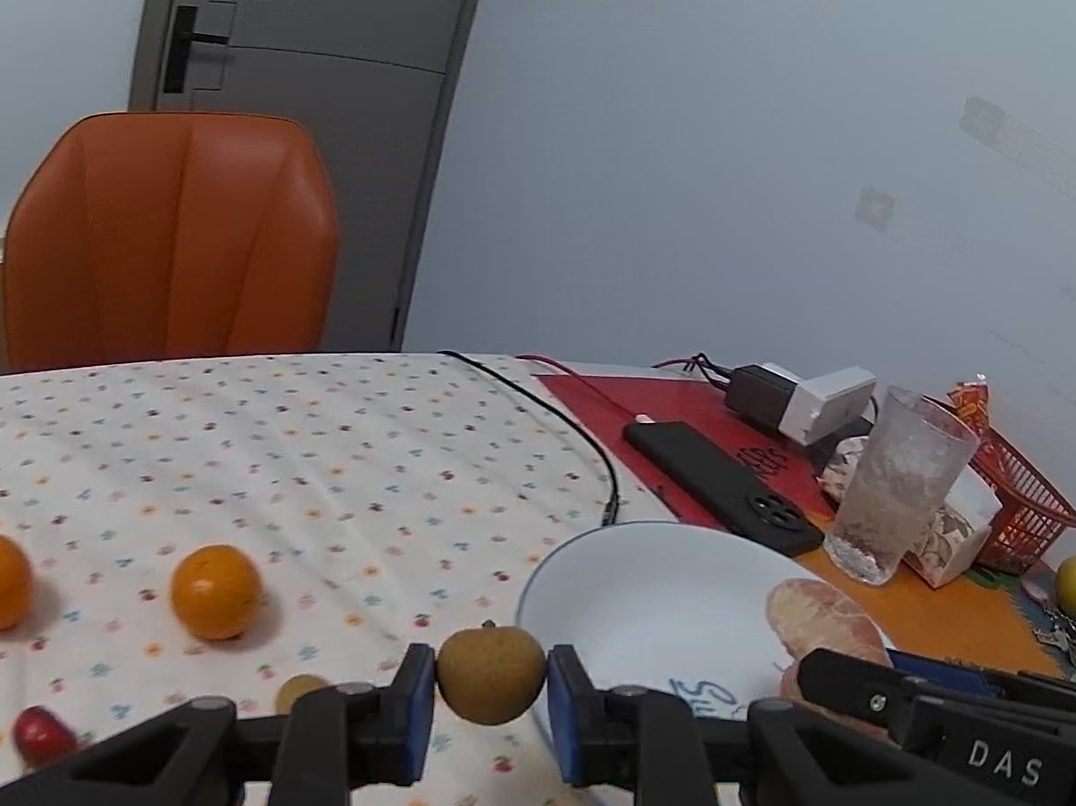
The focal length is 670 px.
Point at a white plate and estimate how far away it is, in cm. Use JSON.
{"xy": [627, 595], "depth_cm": 32.0}
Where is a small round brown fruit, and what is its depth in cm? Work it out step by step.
Location: (488, 672)
Opposite edges: (476, 628), (509, 722)
Size in pixels = √((509 - 476)² + (722 - 628)²) = 100 px
True size ≈ 2.3 cm
Distance = focal length × true size / size in pixels = 670 × 2.3 / 100 = 15.4 cm
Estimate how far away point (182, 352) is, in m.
0.89
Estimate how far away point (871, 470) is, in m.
0.39
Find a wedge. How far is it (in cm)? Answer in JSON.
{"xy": [825, 622], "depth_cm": 21.8}
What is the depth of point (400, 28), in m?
1.46
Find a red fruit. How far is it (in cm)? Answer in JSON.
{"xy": [42, 733], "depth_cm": 17.6}
